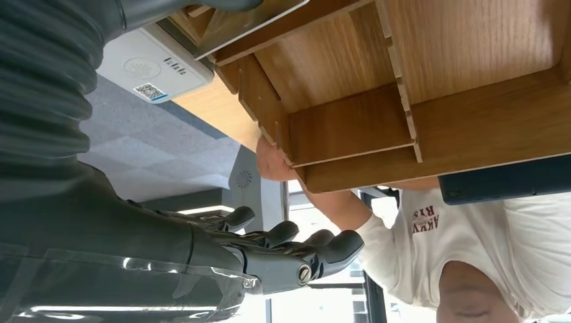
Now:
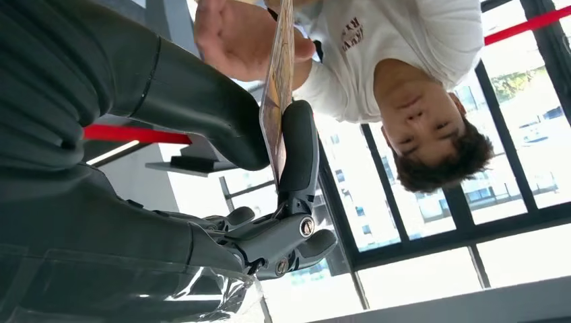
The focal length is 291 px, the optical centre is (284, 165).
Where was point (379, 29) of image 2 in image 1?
[456, 227]
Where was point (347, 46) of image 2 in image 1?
[415, 230]
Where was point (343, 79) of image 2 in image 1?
[409, 259]
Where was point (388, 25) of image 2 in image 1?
[468, 228]
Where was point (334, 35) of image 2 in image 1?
[406, 211]
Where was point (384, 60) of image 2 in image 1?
[457, 261]
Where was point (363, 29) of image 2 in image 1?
[439, 219]
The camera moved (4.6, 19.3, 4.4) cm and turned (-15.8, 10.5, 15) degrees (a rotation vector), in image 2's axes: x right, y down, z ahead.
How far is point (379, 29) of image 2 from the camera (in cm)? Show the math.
In image 1: (456, 227)
Lens distortion: small
Corrected for the turn = (456, 227) rotated by (15.8, -10.5, -15) degrees = (390, 109)
Parallax in y = 109 - 29 = 80 px
Pixels from centre = 109 - 165 = -56 px
Depth = (focal length * move down - pixels from centre * move ahead) / parallax = (291 * 19.3 - (-56) * 4.4) / 80 = (5616.3 - (-246.4)) / 80 = 5862.7 / 80 = 73.3 cm
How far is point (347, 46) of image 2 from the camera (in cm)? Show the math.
In image 1: (415, 230)
Lens distortion: small
Corrected for the turn = (415, 230) rotated by (15.8, -10.5, -15) degrees = (356, 121)
Parallax in y = 121 - 46 = 75 px
Pixels from centre = 121 - 165 = -44 px
Depth = (focal length * move down - pixels from centre * move ahead) / parallax = (291 * 19.3 - (-44) * 4.4) / 75 = (5616.3 - (-193.6)) / 75 = 5809.9 / 75 = 77.5 cm
